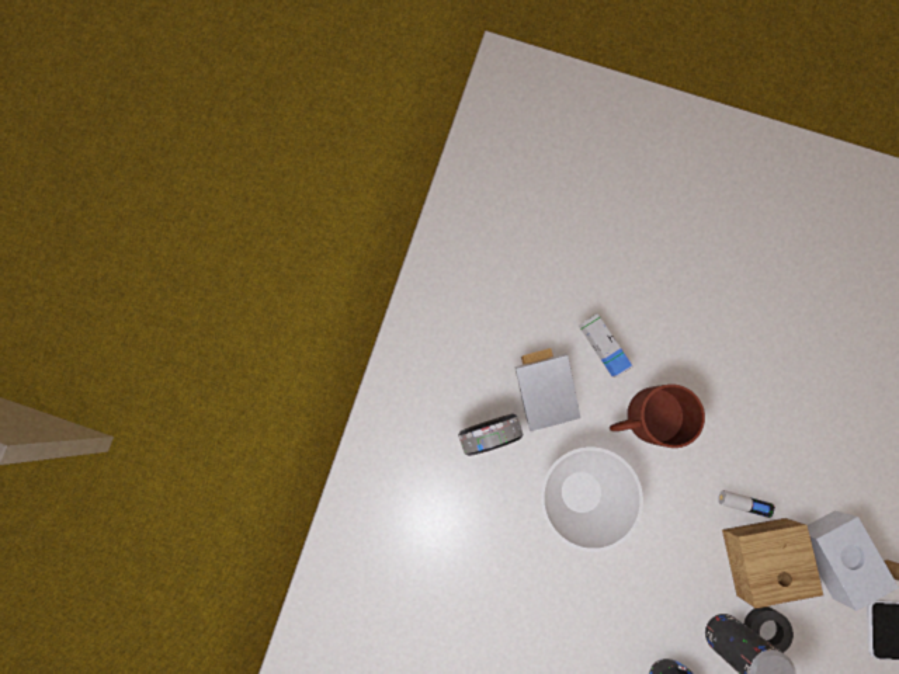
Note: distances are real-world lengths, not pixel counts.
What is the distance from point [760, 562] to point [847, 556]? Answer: 4.8 inches
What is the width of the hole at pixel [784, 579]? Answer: 0.8 inches
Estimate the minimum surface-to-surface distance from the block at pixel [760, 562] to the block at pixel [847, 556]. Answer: 0.4 inches
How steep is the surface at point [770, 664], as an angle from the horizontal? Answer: 1°
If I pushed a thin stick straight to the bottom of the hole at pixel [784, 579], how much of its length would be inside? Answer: 0.9 inches
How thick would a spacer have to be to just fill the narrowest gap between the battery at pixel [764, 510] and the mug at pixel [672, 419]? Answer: 3.7 inches
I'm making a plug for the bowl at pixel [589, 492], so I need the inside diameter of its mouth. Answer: 4.9 inches
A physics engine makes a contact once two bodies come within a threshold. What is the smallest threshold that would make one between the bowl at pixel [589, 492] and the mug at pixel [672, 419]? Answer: 1.3 inches
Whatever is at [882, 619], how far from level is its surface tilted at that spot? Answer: 0°
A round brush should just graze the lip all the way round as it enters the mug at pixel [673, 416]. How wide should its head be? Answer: 3.0 inches
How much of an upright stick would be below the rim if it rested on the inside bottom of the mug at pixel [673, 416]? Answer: 2.6 inches
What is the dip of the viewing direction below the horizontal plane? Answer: 83°
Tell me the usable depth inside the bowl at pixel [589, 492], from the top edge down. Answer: 2.5 inches
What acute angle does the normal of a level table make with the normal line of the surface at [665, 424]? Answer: 0°
